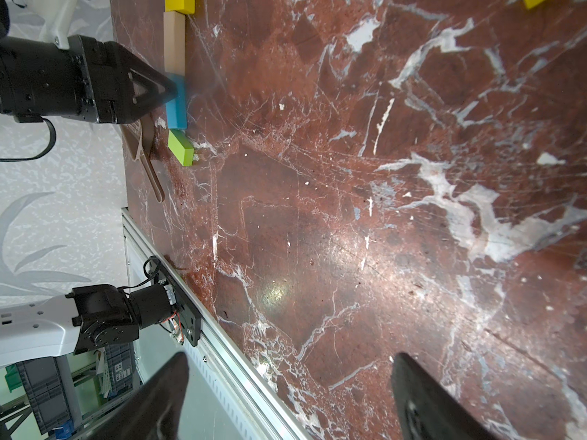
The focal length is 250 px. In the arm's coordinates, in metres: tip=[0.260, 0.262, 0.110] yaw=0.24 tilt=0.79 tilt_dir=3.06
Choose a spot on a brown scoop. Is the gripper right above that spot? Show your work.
Brown scoop: at (139, 132)
Going straight down, the gripper lands at: (397, 274)
Error right in the picture ≈ -0.429 m
Error up in the picture ≈ 0.109 m
Picture right, in the arm's axes = (cos(yaw), sin(yaw)) = (cos(0.24), sin(0.24)) = (0.971, 0.238)
Picture up, in the arm's axes = (-sin(yaw), cos(yaw)) = (-0.238, 0.971)
Move = error right * picture right + error up * picture up = -0.429 * (0.971, 0.238) + 0.109 * (-0.238, 0.971) = (-0.443, 0.004) m
Target = tip + move = (0.260, 0.262) + (-0.443, 0.004) = (-0.183, 0.266) m
Length of the move = sqrt((-0.443)^2 + 0.004^2) = 0.443 m
Lined up (within 0.02 m)? 0.443 >= 0.02, so no
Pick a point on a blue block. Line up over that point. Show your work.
Blue block: at (175, 107)
Going straight down, the gripper lands at: (397, 274)
Error right in the picture ≈ -0.286 m
Error up in the picture ≈ 0.130 m
Picture right, in the arm's axes = (cos(yaw), sin(yaw)) = (cos(0.24), sin(0.24)) = (0.971, 0.238)
Picture up, in the arm's axes = (-sin(yaw), cos(yaw)) = (-0.238, 0.971)
Move = error right * picture right + error up * picture up = -0.286 * (0.971, 0.238) + 0.130 * (-0.238, 0.971) = (-0.309, 0.058) m
Target = tip + move = (0.260, 0.262) + (-0.309, 0.058) = (-0.049, 0.320) m
Length of the move = sqrt((-0.309)^2 + 0.058^2) = 0.314 m
Lined up already (within 0.02 m)? 0.314 >= 0.02, so no
